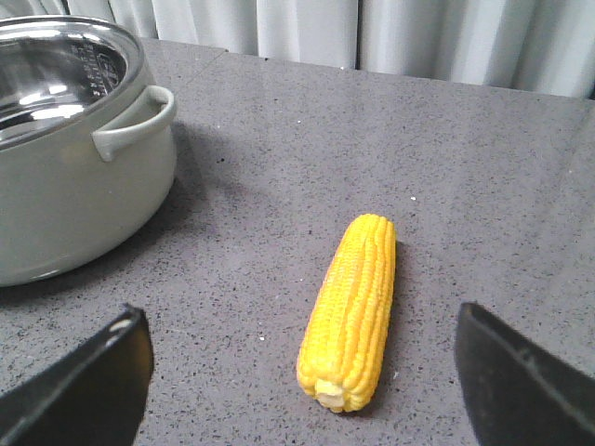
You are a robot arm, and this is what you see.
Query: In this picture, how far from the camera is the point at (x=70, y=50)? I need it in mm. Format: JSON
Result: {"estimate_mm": 441}
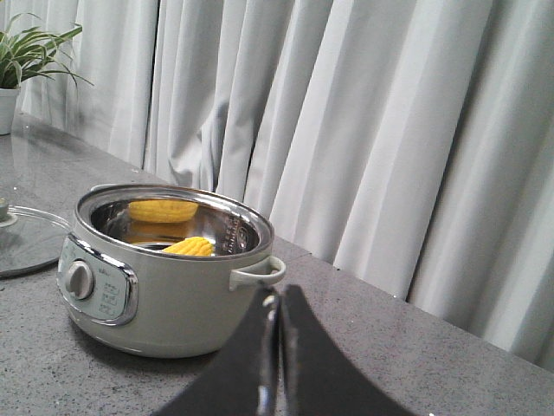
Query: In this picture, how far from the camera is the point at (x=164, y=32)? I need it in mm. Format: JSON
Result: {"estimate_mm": 1047}
